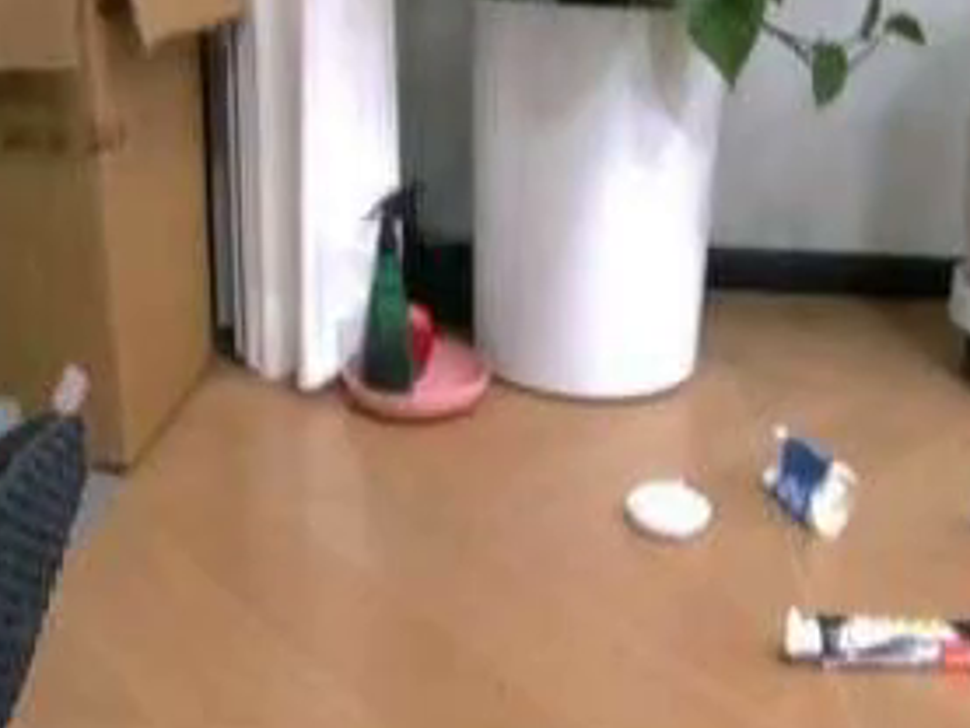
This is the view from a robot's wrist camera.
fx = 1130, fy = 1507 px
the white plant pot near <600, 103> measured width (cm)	32
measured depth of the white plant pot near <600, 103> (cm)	146
